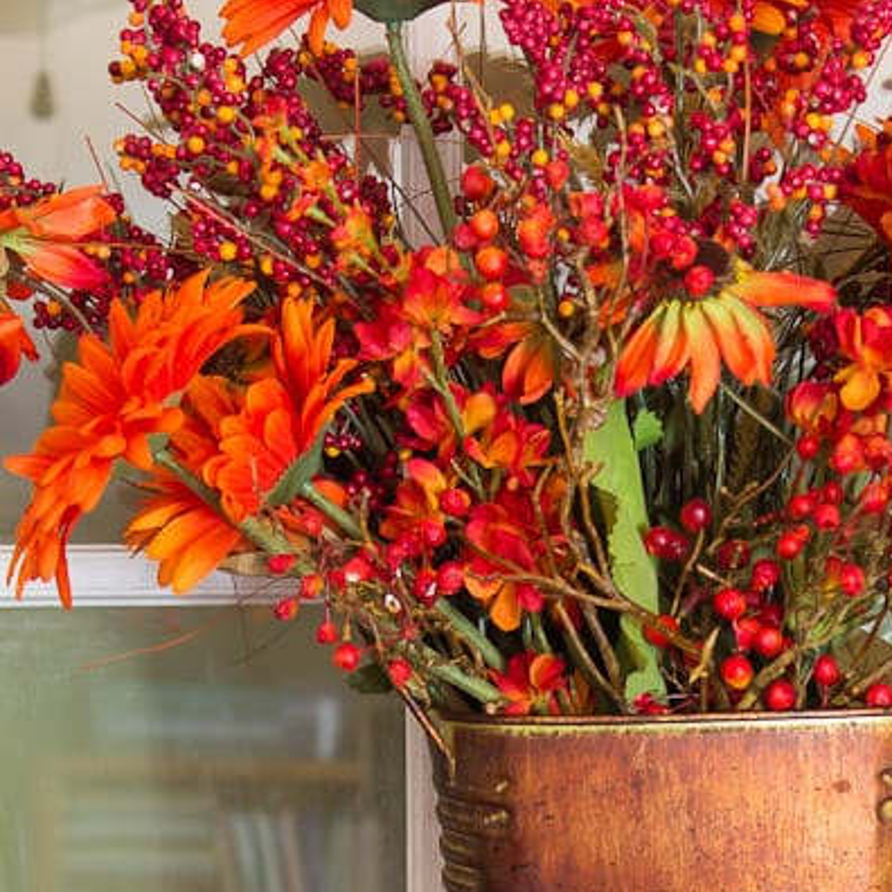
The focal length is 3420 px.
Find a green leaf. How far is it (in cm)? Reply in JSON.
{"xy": [627, 537], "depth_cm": 125.4}
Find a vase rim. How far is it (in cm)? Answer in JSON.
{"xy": [703, 721], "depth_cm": 126.2}
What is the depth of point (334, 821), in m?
1.465
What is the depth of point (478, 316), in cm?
118.4
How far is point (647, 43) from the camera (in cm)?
126.4
